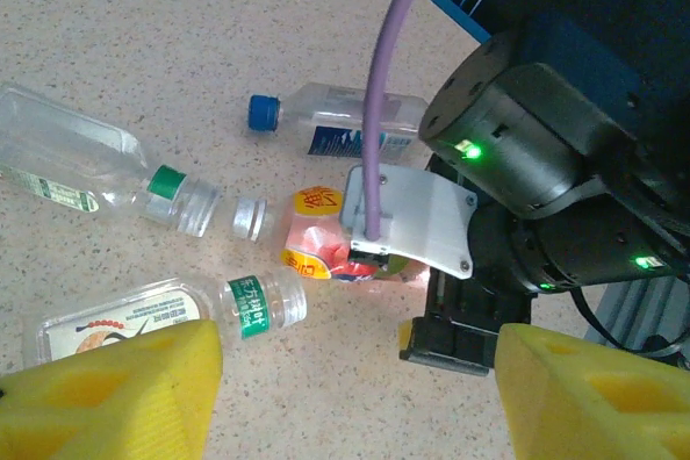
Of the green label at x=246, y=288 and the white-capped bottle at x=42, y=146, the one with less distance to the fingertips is the green label.
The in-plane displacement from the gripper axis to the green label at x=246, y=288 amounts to 7.3 cm left and 12.5 cm down.
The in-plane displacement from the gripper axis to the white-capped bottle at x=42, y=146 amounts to 20.6 cm left and 4.0 cm down.
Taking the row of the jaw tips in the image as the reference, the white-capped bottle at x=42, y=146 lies above it.
